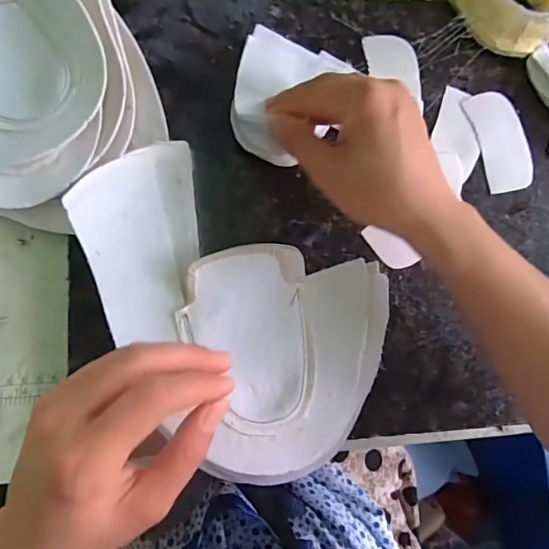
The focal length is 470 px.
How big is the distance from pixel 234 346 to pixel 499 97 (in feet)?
1.00

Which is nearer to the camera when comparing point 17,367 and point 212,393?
point 212,393

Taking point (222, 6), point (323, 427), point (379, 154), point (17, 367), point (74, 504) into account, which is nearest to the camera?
point (74, 504)

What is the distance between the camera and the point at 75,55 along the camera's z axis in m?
0.31

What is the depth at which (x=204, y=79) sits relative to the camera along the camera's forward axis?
1.199ft

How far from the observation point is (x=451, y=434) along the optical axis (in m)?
0.37

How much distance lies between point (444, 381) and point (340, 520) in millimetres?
167

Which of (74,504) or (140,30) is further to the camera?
(140,30)

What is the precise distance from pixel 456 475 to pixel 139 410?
788 millimetres

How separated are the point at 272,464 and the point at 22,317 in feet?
0.69

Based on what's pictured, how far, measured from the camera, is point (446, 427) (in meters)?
0.35

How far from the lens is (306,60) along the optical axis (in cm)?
34.9

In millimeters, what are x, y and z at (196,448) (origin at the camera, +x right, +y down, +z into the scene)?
(-38, 84, 226)

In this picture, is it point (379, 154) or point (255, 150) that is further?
point (255, 150)

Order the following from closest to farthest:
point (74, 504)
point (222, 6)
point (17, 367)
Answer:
point (74, 504) < point (17, 367) < point (222, 6)

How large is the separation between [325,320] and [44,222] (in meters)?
0.21

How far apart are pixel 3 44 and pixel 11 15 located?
0.075 feet

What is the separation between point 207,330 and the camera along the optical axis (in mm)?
310

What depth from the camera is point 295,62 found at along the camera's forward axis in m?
0.35

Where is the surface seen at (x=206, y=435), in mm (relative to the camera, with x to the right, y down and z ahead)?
(-34, 79, 229)

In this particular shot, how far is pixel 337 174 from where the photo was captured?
0.945ft

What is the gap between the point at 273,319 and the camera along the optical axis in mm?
318

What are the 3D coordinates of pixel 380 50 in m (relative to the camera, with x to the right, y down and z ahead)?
(0.088, -0.184, 0.385)
